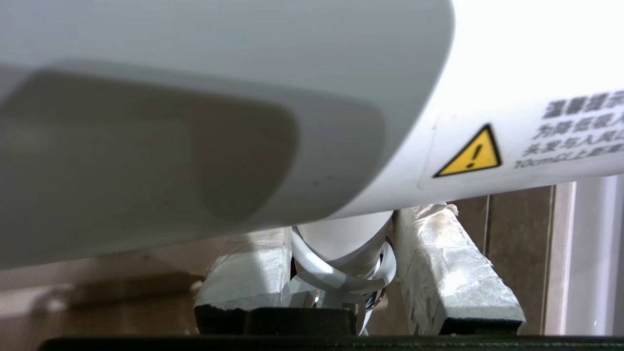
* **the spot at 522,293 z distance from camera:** 29cm.
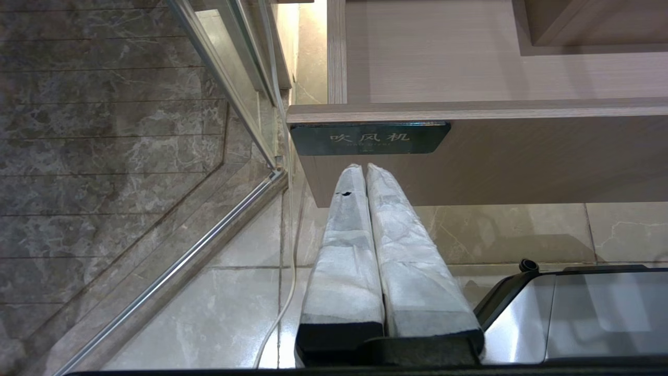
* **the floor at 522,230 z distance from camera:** 60cm.
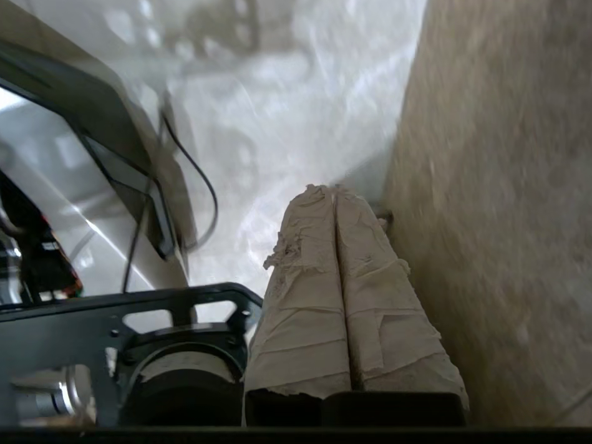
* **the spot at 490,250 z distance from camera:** 54cm.
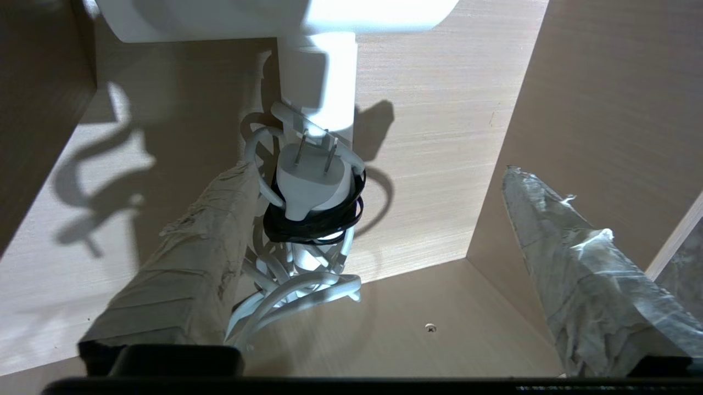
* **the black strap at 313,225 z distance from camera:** 18cm.
